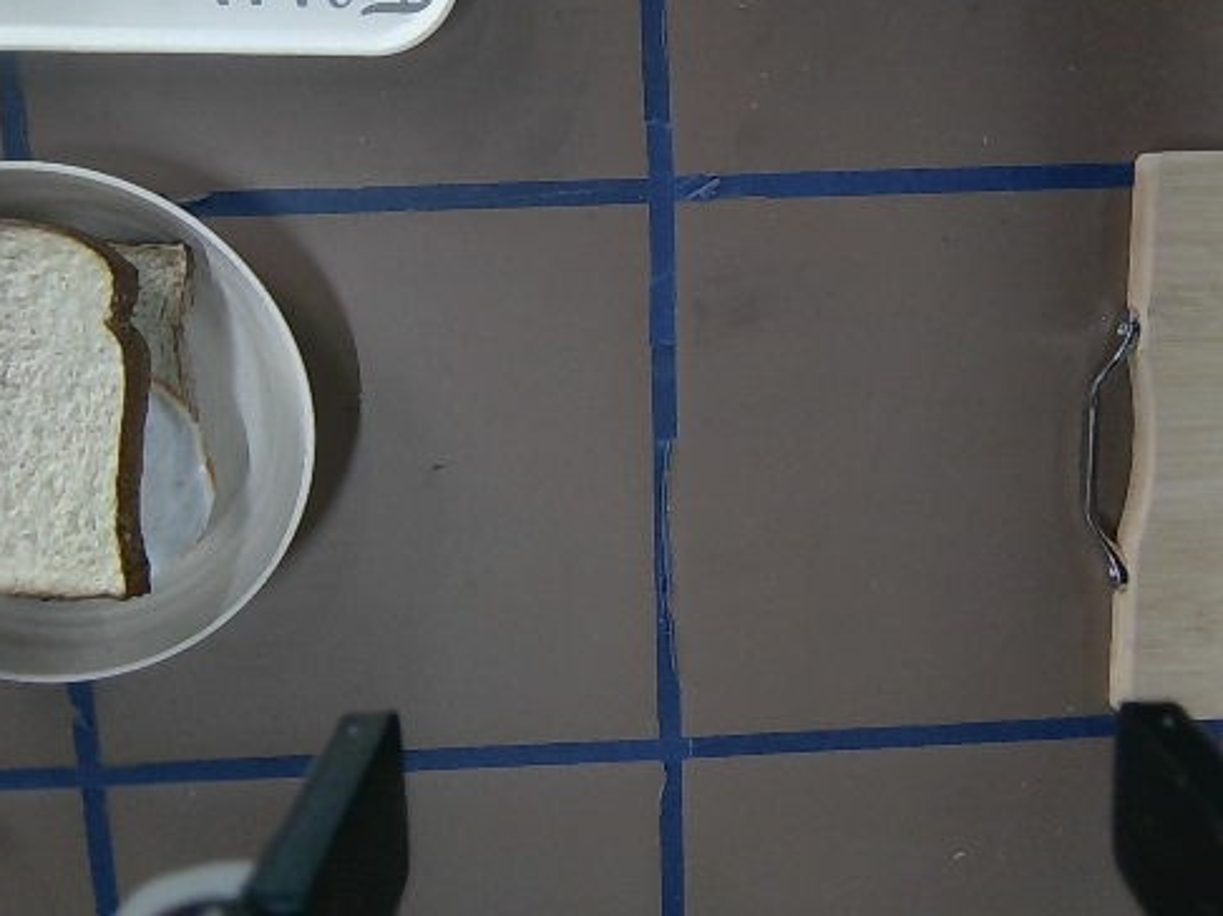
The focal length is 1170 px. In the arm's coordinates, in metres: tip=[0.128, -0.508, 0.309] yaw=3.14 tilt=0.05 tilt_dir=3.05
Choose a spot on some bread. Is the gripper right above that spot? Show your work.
Bread: at (1, 363)
Where the gripper would land: (660, 368)
Offset right in the image ≈ -0.246 m
Offset up in the image ≈ 0.014 m
Image right, in the arm's axes = (cos(yaw), sin(yaw)) = (cos(3.14), sin(3.14)) = (-1.000, 0.002)
Image up, in the arm's axes = (-sin(yaw), cos(yaw)) = (-0.002, -1.000)
Move = offset right · image right + offset up · image up = -0.246 · (-1.000, 0.002) + 0.014 · (-0.002, -1.000) = (0.246, -0.014) m
Target = tip + move = (0.128, -0.508) + (0.246, -0.014) = (0.374, -0.522) m
Length of the move = √(0.246² + (-0.014)²) = 0.246 m
Lined up (within 0.02 m)? 0.246 ≥ 0.02, so no
